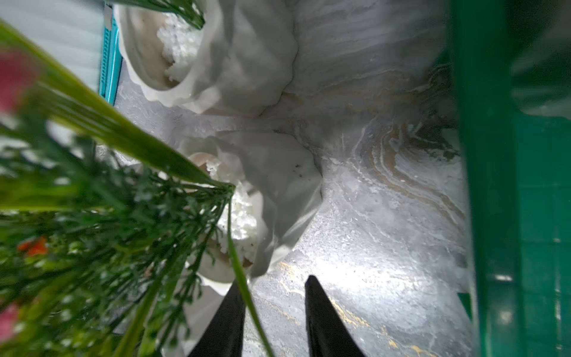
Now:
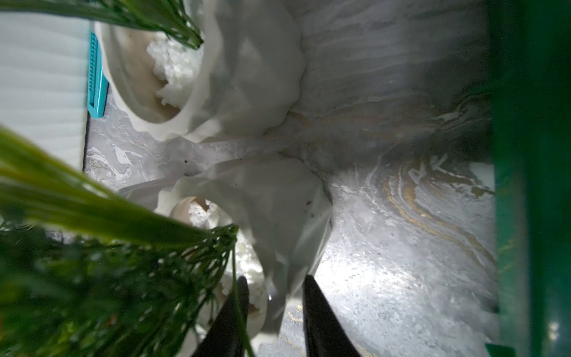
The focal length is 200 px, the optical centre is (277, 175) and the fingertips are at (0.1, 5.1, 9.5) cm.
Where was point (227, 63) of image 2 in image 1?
[225, 33]
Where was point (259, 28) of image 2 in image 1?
[253, 7]
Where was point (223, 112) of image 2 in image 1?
[223, 80]
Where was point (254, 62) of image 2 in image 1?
[250, 37]
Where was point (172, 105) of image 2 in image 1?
[178, 80]
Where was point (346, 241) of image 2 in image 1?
[335, 210]
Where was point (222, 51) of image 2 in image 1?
[221, 21]
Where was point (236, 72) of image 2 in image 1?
[233, 43]
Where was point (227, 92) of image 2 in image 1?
[225, 61]
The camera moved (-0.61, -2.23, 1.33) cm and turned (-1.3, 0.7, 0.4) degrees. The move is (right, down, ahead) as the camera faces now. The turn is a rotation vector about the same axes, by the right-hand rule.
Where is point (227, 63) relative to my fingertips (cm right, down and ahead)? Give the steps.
Match in image 1: (225, 33)
Lens distortion: small, but non-square pixels can throw off triangulation
Depth by eye ≈ 7.9 cm
Right of the camera ≈ -2.0 cm
Down from the camera ≈ -4.1 cm
From the fingertips = (right, down, depth) - fingertips = (-2.0, -4.1, 7.9) - (0.1, 5.1, 9.5) = (-2.1, -9.2, -1.6) cm
Would the fingertips close on that exact spot? no
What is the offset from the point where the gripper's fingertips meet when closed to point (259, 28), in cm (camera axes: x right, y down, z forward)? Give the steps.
Match in image 1: (253, 7)
Lens distortion: small, but non-square pixels can throw off triangulation
Depth by eye ≈ 8.6 cm
Right of the camera ≈ -0.8 cm
Down from the camera ≈ -5.9 cm
From the fingertips = (right, down, depth) - fingertips = (-0.8, -5.9, 8.6) - (0.1, 5.1, 9.5) = (-0.9, -11.0, -0.9) cm
Would the fingertips close on that exact spot? no
